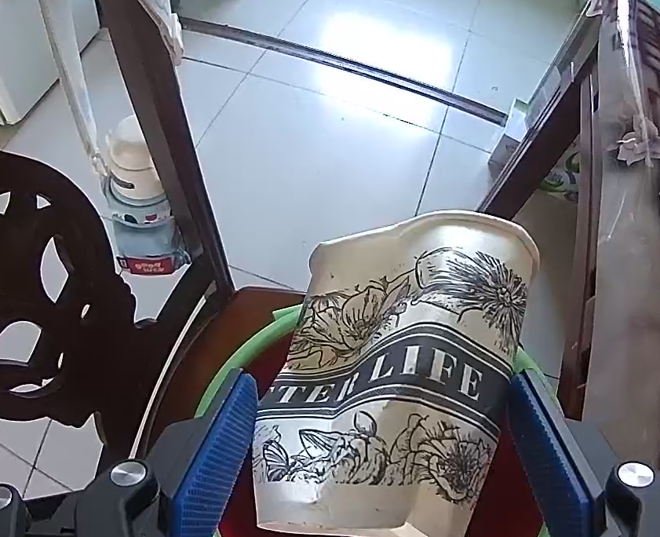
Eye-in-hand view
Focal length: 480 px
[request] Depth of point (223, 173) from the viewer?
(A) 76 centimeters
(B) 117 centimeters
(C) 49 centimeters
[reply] (B) 117 centimeters
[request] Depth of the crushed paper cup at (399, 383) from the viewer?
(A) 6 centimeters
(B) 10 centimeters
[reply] (B) 10 centimeters
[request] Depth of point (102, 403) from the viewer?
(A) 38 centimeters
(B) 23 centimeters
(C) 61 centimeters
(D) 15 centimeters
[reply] (A) 38 centimeters
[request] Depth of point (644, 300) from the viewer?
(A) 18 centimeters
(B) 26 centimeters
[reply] (B) 26 centimeters
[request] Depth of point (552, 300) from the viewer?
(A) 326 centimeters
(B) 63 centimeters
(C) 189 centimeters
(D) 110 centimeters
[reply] (D) 110 centimeters
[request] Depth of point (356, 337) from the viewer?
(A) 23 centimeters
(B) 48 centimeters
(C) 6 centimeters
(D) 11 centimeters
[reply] (D) 11 centimeters
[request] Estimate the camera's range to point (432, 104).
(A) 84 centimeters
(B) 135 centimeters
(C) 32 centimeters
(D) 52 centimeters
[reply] (B) 135 centimeters
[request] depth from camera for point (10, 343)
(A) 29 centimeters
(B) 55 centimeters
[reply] (A) 29 centimeters
